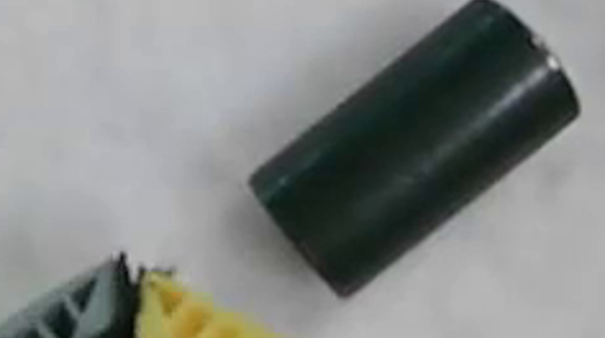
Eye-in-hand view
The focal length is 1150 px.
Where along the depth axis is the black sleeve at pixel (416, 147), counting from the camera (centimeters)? 13.8 centimeters
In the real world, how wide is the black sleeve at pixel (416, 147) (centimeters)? 1.9 centimeters
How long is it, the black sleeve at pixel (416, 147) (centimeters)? 3.8 centimeters
